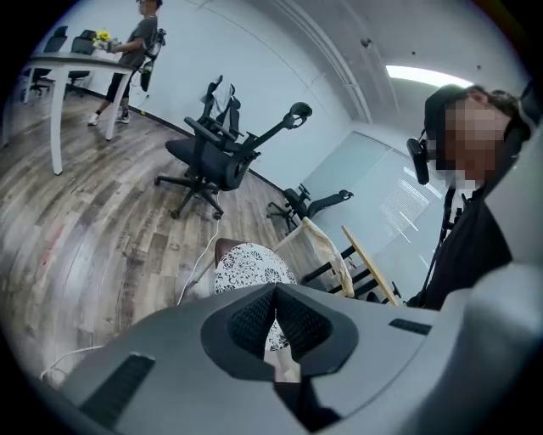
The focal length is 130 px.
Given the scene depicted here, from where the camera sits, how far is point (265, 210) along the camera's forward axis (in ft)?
6.608

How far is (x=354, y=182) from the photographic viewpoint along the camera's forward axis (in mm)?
2092

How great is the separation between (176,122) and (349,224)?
349.7 cm

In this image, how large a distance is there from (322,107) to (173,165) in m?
2.887

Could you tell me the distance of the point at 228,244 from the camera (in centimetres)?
51.2

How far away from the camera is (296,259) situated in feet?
5.408

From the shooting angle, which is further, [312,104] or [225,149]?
[312,104]

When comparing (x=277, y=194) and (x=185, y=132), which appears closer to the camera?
(x=185, y=132)

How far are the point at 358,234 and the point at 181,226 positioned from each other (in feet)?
7.405

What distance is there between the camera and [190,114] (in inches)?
63.46

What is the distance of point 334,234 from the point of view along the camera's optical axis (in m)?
2.119

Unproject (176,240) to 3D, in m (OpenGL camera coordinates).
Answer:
(-0.648, -0.138, -0.733)

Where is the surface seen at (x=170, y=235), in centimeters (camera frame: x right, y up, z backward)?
(-68.8, -10.4, -72.0)

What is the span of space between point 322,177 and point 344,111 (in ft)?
5.522

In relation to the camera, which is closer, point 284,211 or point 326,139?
point 284,211

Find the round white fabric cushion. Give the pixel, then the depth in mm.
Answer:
(247,265), 474 mm

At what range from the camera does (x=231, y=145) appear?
146.5cm

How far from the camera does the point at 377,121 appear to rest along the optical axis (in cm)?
190.5
